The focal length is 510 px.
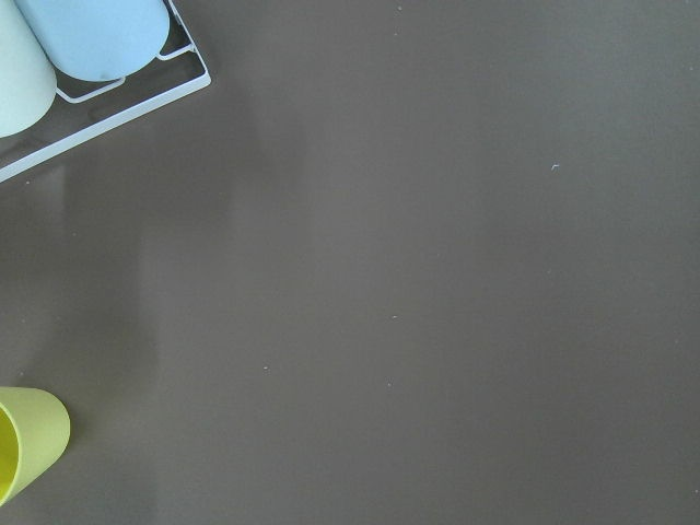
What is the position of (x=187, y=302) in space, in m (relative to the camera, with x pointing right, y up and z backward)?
(-0.118, -0.027, -0.368)

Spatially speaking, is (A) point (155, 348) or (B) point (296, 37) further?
(B) point (296, 37)

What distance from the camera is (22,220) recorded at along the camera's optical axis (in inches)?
14.44

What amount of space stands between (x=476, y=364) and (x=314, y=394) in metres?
0.122

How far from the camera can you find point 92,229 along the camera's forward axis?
37.0 cm

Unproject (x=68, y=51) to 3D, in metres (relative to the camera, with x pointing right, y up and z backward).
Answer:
(-0.158, 0.119, -0.283)

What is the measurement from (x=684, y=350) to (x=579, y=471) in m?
0.126

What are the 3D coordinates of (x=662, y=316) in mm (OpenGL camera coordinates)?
(243, -40, -395)

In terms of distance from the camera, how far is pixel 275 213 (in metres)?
0.382

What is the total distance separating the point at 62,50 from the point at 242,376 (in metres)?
0.231

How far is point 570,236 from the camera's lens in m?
0.398

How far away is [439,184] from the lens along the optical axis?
15.58 inches

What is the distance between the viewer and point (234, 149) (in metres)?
0.386

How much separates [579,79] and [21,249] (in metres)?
0.450

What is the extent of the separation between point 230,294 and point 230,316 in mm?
16

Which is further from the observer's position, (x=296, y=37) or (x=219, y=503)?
(x=296, y=37)

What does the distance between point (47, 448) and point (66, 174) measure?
0.192 m

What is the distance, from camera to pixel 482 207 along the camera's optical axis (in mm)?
396

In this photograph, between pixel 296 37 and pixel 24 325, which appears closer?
pixel 24 325

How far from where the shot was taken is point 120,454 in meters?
0.351

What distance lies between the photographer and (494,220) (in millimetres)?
395
